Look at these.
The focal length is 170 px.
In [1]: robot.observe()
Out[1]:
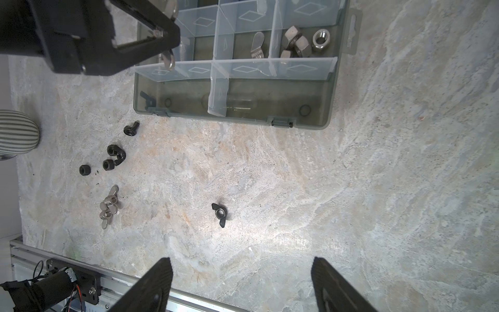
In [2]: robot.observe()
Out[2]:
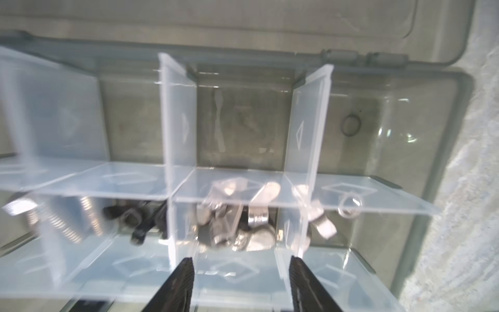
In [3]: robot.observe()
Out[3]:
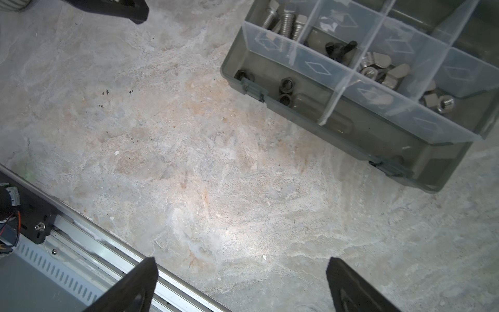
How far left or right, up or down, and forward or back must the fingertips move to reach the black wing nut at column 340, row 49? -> 14.3 centimeters to the right, 11.7 centimeters up and 22.8 centimeters forward, relative to the hand.
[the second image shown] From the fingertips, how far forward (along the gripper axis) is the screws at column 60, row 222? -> Around 3.6 centimeters to go.
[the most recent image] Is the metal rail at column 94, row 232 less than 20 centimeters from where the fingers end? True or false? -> False.
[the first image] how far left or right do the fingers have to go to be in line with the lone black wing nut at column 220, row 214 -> Estimate: 3.2 centimeters to the left.
